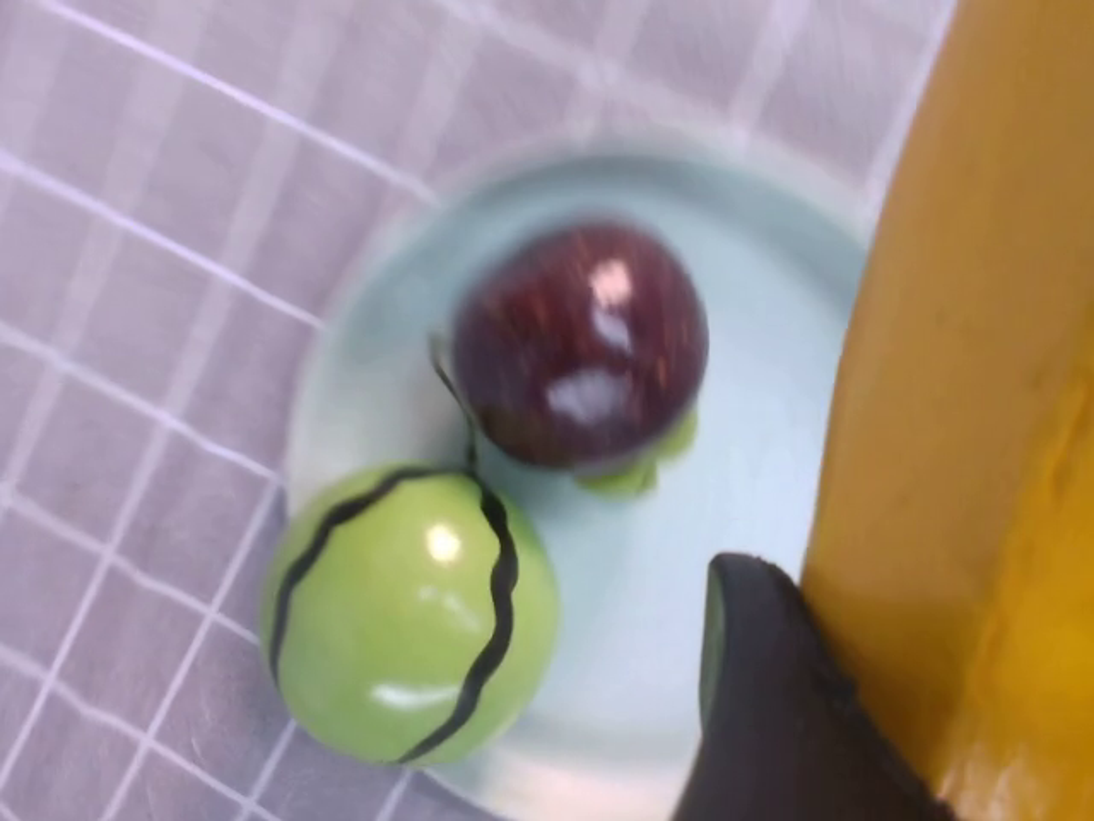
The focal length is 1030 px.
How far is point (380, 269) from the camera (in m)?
0.302
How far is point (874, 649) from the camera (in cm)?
8.0
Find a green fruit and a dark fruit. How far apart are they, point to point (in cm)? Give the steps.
Green fruit: pixel (412, 597), depth ≈ 25.2 cm
Dark fruit: pixel (578, 346), depth ≈ 24.4 cm
Offset in the image plane ≈ 7.3 cm
Depth offset = 25.2 − 24.4 = 0.8 cm
Distance = √(offset in the image plane² + depth offset²) = √(7.3² + 0.8²) = 7.3 cm
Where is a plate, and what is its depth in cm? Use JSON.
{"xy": [624, 744], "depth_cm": 31.1}
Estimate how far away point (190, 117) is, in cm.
32.2
